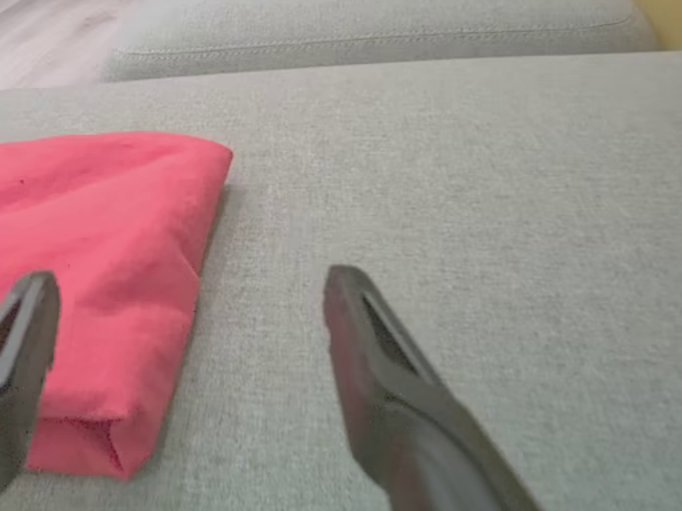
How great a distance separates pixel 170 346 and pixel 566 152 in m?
0.212

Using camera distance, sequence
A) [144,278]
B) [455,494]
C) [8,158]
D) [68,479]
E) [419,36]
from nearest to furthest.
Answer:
[455,494] → [68,479] → [144,278] → [8,158] → [419,36]

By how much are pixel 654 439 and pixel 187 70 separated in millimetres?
560

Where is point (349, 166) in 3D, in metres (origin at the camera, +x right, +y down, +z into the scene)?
(0.003, -0.042, 0.314)

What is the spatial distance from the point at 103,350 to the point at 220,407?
0.042 metres

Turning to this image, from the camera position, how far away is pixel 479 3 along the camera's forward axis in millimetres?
665

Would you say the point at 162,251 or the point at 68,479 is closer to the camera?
the point at 68,479

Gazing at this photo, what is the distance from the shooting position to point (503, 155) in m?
0.324

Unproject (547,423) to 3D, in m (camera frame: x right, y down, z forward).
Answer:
(0.057, 0.048, 0.205)

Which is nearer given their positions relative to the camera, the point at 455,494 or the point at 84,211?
the point at 455,494

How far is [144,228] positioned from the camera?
220 millimetres

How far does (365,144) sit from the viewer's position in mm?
331

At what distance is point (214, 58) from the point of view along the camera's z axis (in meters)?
0.643

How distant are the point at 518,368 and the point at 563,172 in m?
0.121

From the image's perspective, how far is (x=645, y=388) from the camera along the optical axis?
21.6cm

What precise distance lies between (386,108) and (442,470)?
0.313 m

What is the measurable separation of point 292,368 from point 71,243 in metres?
0.087

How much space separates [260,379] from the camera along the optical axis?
21.1cm

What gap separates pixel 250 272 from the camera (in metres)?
0.249

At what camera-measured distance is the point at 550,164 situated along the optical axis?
0.316 meters

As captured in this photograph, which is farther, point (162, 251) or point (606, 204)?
point (606, 204)

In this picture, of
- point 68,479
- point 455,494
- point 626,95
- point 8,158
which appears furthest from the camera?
point 626,95

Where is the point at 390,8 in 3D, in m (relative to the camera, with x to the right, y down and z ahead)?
(0.046, -0.241, 0.661)
